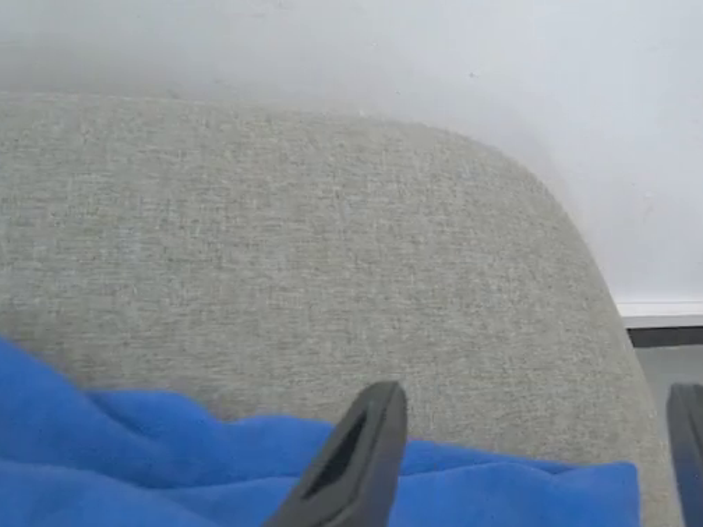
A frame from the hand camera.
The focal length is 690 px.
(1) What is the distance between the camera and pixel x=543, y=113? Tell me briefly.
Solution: About 431mm from the camera.
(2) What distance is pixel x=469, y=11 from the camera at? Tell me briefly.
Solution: 375mm.
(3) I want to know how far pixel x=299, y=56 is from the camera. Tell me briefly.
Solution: About 399mm from the camera.
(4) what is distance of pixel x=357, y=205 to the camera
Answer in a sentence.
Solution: Pixel x=357, y=205 sits about 280mm away.
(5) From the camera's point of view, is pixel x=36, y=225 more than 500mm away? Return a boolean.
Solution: False
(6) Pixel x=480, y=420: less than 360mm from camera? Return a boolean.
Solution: True
